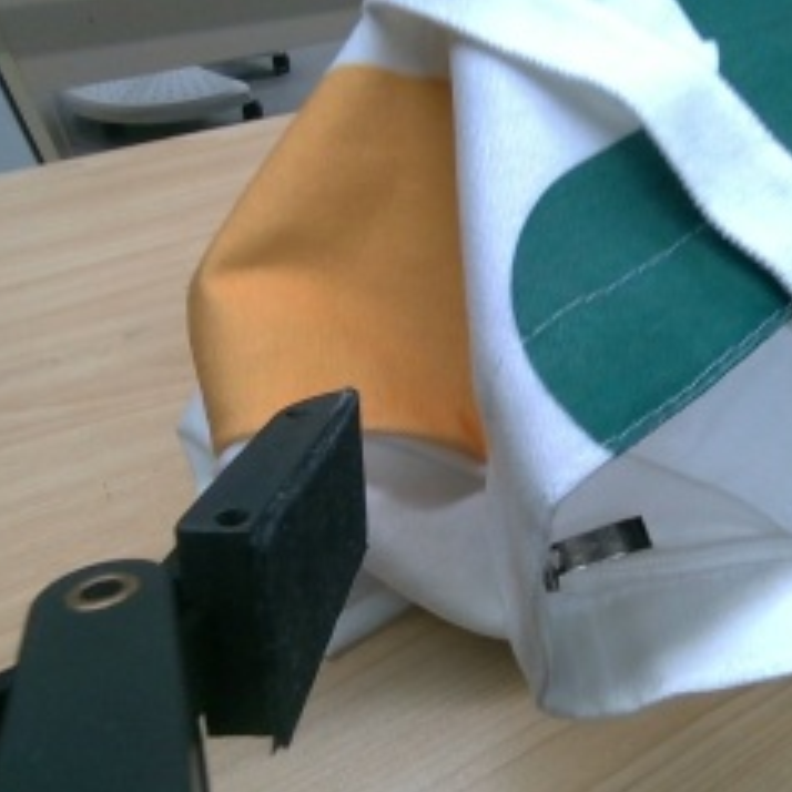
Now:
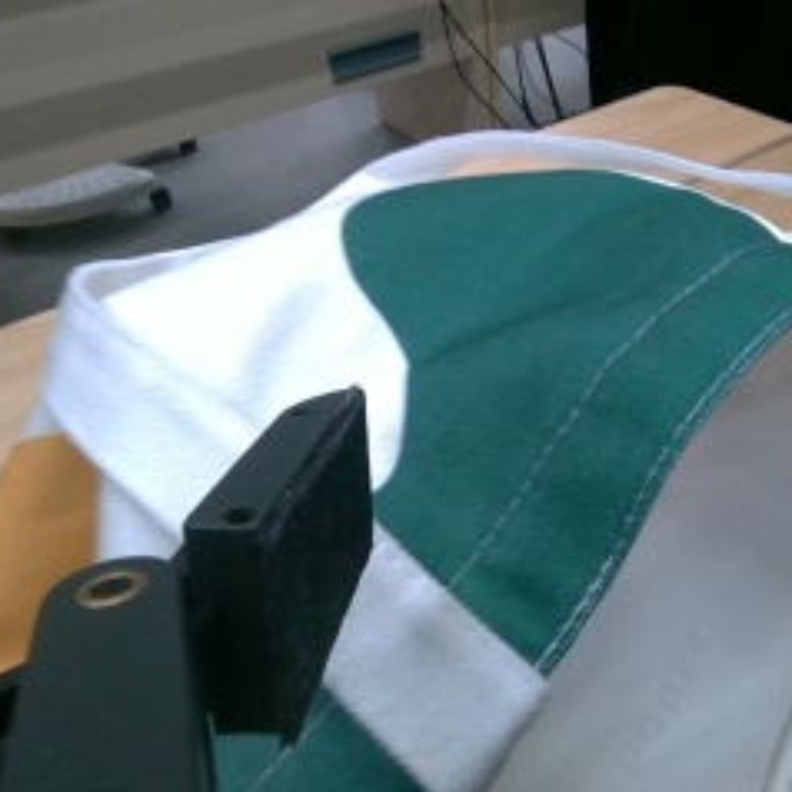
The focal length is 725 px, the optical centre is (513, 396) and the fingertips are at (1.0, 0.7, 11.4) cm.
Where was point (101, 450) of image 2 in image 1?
[468, 22]
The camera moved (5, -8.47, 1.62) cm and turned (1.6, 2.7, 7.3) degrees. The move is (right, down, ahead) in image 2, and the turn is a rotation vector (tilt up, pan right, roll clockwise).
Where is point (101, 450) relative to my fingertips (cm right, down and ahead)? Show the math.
In image 1: (468, 22)
Lens distortion: small
Corrected for the turn = (468, 22) rotated by (-1.6, -2.7, -7.3) degrees = (389, 56)
Disparity in y = 56 - 450 = -394 px
Pixels from centre = 56 - 396 = -340 px
Depth = (focal length · move down - pixels from centre · move ahead) / disparity = (725 · (-8.47) - (-340) · 1.62) / (-394) = (-6140.75 - (-550.8)) / (-394) = -5589.95 / (-394) = 14.2 cm
Right of the camera = (x - centre x) · depth / focal length = (101 - 513) · 14.2 / 725 = -8.1 cm
Down from the camera = (y - centre y) · depth / focal length = (450 - 396) · 14.2 / 725 = 1.1 cm
Offset = (right, down, depth) - fingertips = (-8.1, 1.1, 14.2) - (1.0, 0.7, 11.4) = (-9.1, 0.4, 2.8) cm
Between the fingers? no
